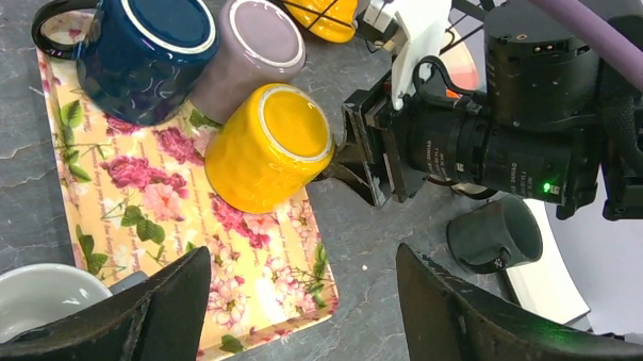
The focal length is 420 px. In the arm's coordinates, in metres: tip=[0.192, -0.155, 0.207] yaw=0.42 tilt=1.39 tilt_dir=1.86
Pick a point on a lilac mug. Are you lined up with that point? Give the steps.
Lilac mug: pixel (249, 54)
Where the gripper would land, going straight down: (139, 336)
Error right in the image ≈ 0.022 m
Error up in the image ≈ 0.205 m
Image right, in the arm's axes = (cos(yaw), sin(yaw)) = (cos(0.42), sin(0.42)) = (0.913, 0.408)
Image up, in the arm's axes = (-sin(yaw), cos(yaw)) = (-0.408, 0.913)
Move = error right × image right + error up × image up = 0.022 × (0.913, 0.408) + 0.205 × (-0.408, 0.913) = (-0.064, 0.196) m
Target = tip + move = (0.192, -0.155) + (-0.064, 0.196) = (0.128, 0.041) m
Length of the move = √((-0.064)² + 0.196²) = 0.206 m
Lined up (within 0.02 m)? 0.206 ≥ 0.02, so no
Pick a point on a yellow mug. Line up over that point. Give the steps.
Yellow mug: pixel (268, 146)
Where the gripper would land, going straight down: (139, 336)
Error right in the image ≈ 0.044 m
Error up in the image ≈ 0.126 m
Image right, in the arm's axes = (cos(yaw), sin(yaw)) = (cos(0.42), sin(0.42)) = (0.913, 0.408)
Image up, in the arm's axes = (-sin(yaw), cos(yaw)) = (-0.408, 0.913)
Move = error right × image right + error up × image up = 0.044 × (0.913, 0.408) + 0.126 × (-0.408, 0.913) = (-0.011, 0.133) m
Target = tip + move = (0.192, -0.155) + (-0.011, 0.133) = (0.181, -0.022) m
Length of the move = √((-0.011)² + 0.133²) = 0.133 m
Lined up before moving (within 0.02 m)? 0.133 ≥ 0.02, so no
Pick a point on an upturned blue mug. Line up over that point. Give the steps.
Upturned blue mug: pixel (142, 44)
Where the gripper would land, going straight down: (139, 336)
Error right in the image ≈ -0.055 m
Error up in the image ≈ 0.169 m
Image right, in the arm's axes = (cos(yaw), sin(yaw)) = (cos(0.42), sin(0.42)) = (0.913, 0.408)
Image up, in the arm's axes = (-sin(yaw), cos(yaw)) = (-0.408, 0.913)
Move = error right × image right + error up × image up = -0.055 × (0.913, 0.408) + 0.169 × (-0.408, 0.913) = (-0.119, 0.132) m
Target = tip + move = (0.192, -0.155) + (-0.119, 0.132) = (0.073, -0.023) m
Length of the move = √((-0.119)² + 0.132²) = 0.178 m
Lined up before moving (within 0.02 m)? 0.178 ≥ 0.02, so no
